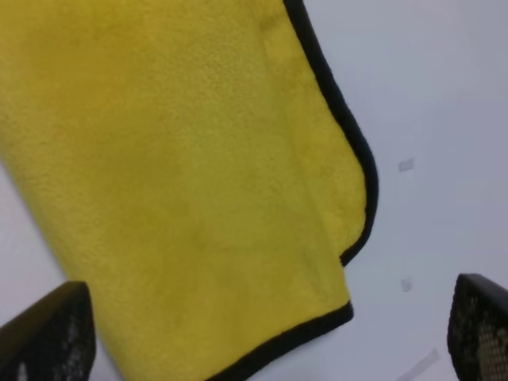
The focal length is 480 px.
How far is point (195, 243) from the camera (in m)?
0.22
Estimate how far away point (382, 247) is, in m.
0.26
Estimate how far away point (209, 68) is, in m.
0.22
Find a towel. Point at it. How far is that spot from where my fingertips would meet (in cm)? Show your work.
Where the fingertips would meet: pixel (271, 316), depth ≈ 12.0 cm
Towel: pixel (182, 175), depth ≈ 21.8 cm
Forward = object depth − fingertip depth = 21.8 − 12.0 = 9.8 cm
Right of the fingertips ≈ -3.6 cm
Down from the fingertips ≈ -3.9 cm
Distance = √(forward² + right² + down²) = √(9.8² + (-3.6)² + (-3.9)²) = 11.1 cm
